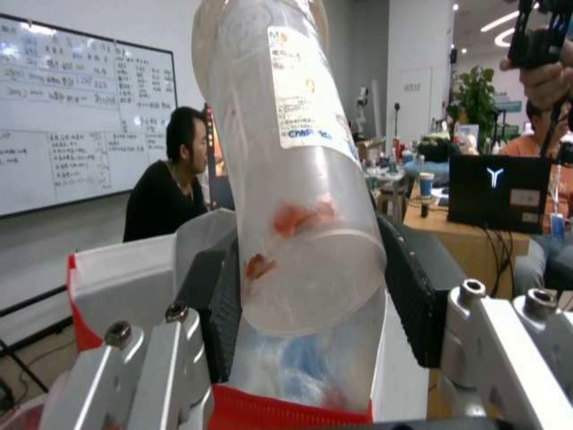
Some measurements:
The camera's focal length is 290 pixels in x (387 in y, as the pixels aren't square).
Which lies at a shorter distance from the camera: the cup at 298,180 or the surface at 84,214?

The cup at 298,180, it seems.

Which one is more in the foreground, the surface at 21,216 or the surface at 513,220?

The surface at 513,220.

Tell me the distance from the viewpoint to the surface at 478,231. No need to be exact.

145cm or so.

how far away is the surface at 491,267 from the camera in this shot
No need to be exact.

The camera is 139cm from the surface at 491,267.

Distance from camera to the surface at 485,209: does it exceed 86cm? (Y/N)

Y.

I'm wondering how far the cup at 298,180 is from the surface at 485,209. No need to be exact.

Looks like 170cm.

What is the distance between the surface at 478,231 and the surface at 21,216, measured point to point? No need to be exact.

They're about 288cm apart.

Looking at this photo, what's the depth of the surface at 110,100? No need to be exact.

234cm.

